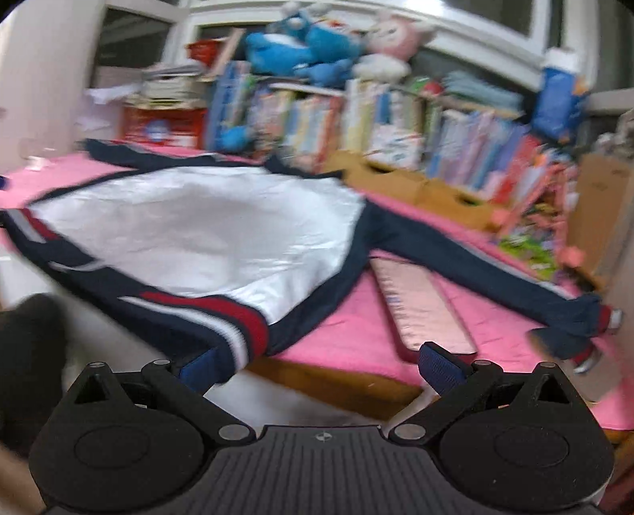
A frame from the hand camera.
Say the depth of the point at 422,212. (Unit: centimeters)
66.0 cm
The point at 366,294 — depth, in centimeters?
29.0 cm
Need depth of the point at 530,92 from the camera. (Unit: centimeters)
61.9 cm
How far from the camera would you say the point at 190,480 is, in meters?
0.039 m
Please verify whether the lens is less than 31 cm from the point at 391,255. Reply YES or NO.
NO
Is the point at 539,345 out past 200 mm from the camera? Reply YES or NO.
YES
